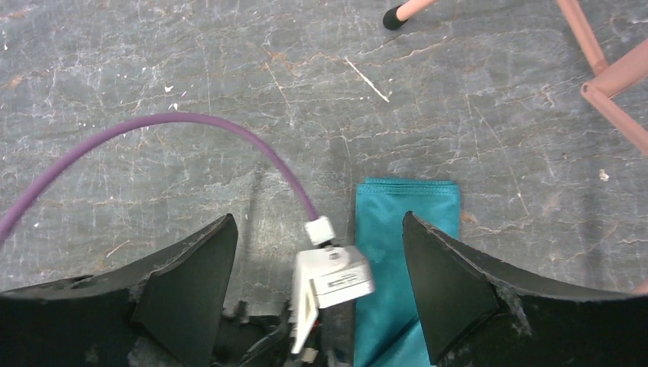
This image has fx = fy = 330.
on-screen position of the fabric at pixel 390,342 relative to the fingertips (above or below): below
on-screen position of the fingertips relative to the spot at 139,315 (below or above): above
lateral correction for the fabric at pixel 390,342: right
